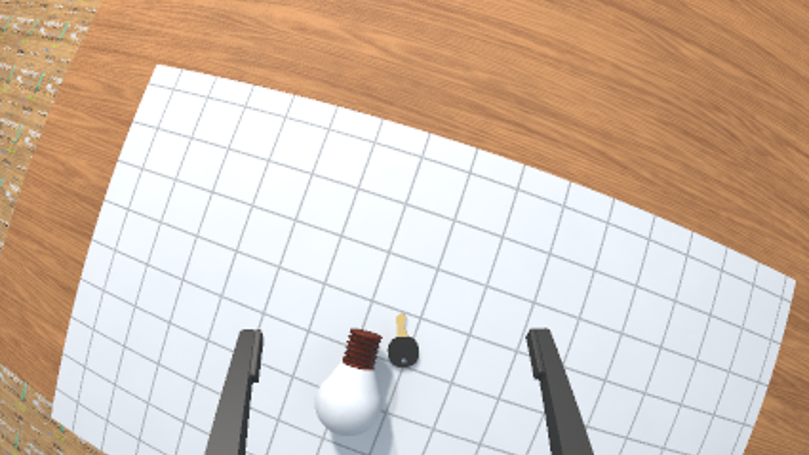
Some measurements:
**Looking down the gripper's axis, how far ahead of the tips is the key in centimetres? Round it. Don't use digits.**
twelve centimetres

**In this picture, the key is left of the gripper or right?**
right

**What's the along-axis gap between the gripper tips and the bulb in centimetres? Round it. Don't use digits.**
seven centimetres

